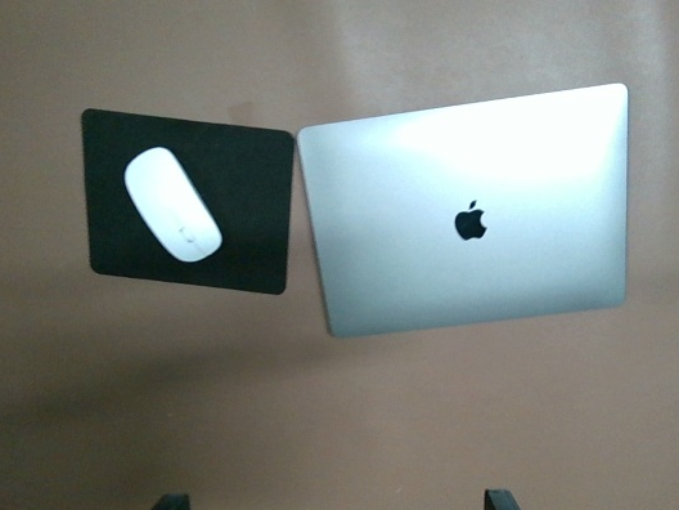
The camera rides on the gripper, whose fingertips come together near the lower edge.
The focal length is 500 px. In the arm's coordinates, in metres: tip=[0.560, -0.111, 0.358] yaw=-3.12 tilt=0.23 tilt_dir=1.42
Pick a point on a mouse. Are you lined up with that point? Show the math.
Mouse: pixel (175, 213)
Where the gripper would land: (375, 265)
Offset right in the picture ≈ -0.191 m
Offset up in the picture ≈ 0.057 m
Picture right, in the arm's axes = (cos(yaw), sin(yaw)) = (cos(-3.12), sin(-3.12)) = (-1.000, -0.022)
Picture up, in the arm's axes = (-sin(yaw), cos(yaw)) = (0.022, -1.000)
Move = offset right × picture right + offset up × picture up = -0.191 × (-1.000, -0.022) + 0.057 × (0.022, -1.000) = (0.192, -0.053) m
Target = tip + move = (0.560, -0.111) + (0.192, -0.053) = (0.752, -0.164) m
Distance to move = √(0.192² + (-0.053)²) = 0.199 m
Lined up (within 0.02 m)? 0.199 ≥ 0.02, so no
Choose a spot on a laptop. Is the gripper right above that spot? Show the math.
Laptop: pixel (468, 213)
Where the gripper would land: (375, 265)
Offset right in the picture ≈ 0.091 m
Offset up in the picture ≈ 0.051 m
Picture right, in the arm's axes = (cos(yaw), sin(yaw)) = (cos(-3.12), sin(-3.12)) = (-1.000, -0.022)
Picture up, in the arm's axes = (-sin(yaw), cos(yaw)) = (0.022, -1.000)
Move = offset right × picture right + offset up × picture up = 0.091 × (-1.000, -0.022) + 0.051 × (0.022, -1.000) = (-0.090, -0.053) m
Target = tip + move = (0.560, -0.111) + (-0.090, -0.053) = (0.470, -0.164) m
Distance to move = √((-0.090)² + (-0.053)²) = 0.104 m
Lined up (within 0.02 m)? 0.104 ≥ 0.02, so no
